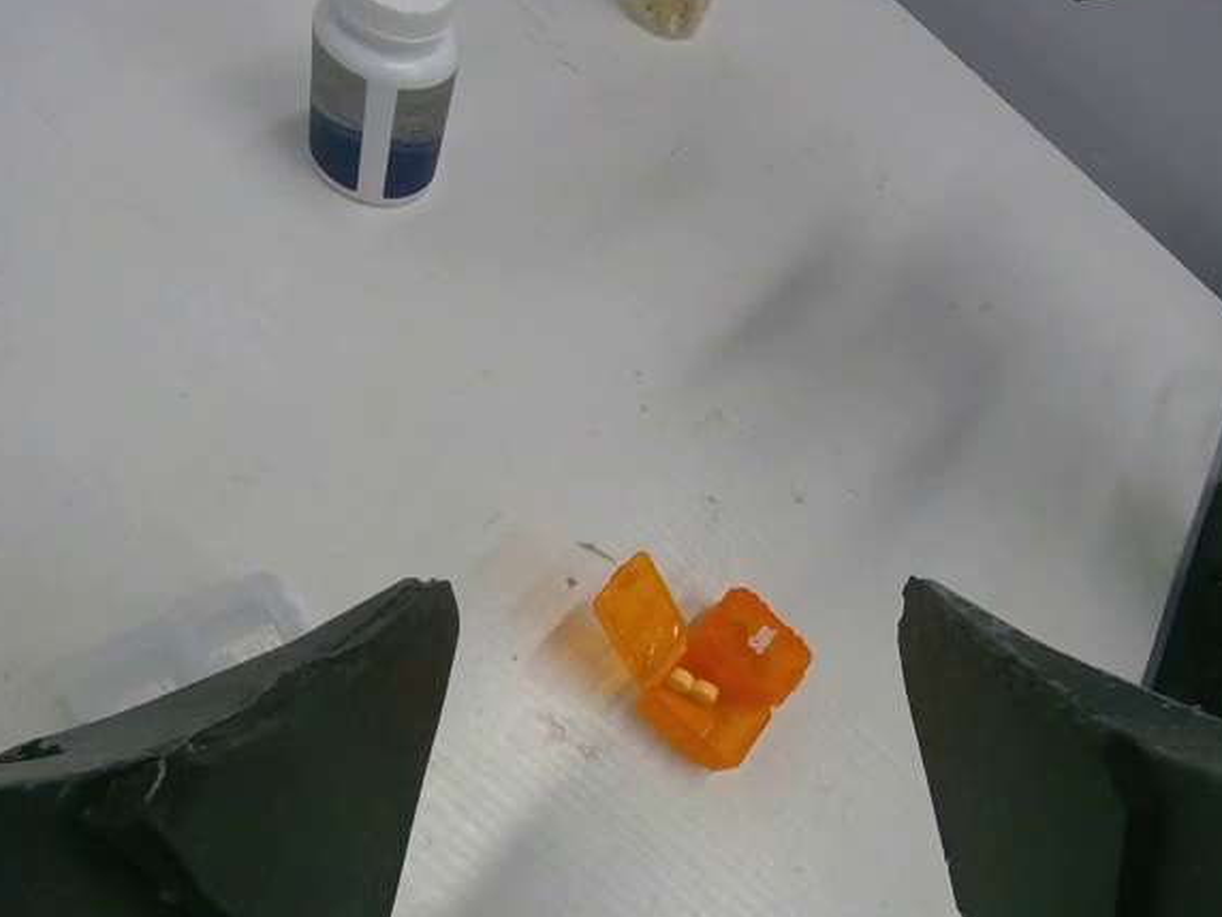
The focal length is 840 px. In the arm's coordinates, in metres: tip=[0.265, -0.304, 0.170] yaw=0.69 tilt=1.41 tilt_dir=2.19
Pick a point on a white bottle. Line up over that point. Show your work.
White bottle: pixel (383, 56)
Spot straight below the gripper: (497, 767)
Gap right in the image ≈ -0.081 m
Gap up in the image ≈ 0.213 m
Image right, in the arm's axes = (cos(yaw), sin(yaw)) = (cos(0.69), sin(0.69)) = (0.771, 0.637)
Image up, in the arm's axes = (-sin(yaw), cos(yaw)) = (-0.637, 0.771)
Move = gap right × image right + gap up × image up = -0.081 × (0.771, 0.637) + 0.213 × (-0.637, 0.771) = (-0.198, 0.113) m
New position = tip + move = (0.265, -0.304) + (-0.198, 0.113) = (0.067, -0.191) m
Distance to move = √((-0.198)² + 0.113²) = 0.228 m
Lined up already (within 0.02 m)? 0.228 ≥ 0.02, so no
